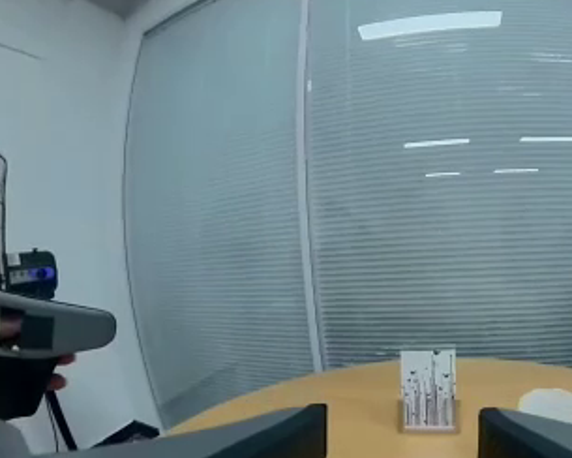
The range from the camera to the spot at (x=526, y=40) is 62.9 cm.
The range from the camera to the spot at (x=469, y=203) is 70.8 cm.
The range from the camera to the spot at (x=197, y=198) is 125.7 cm.
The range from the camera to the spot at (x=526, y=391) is 33.0 cm.
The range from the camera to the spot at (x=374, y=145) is 87.2 cm.
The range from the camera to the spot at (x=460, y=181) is 72.6 cm.
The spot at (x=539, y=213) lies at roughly 59.5 cm from the camera.
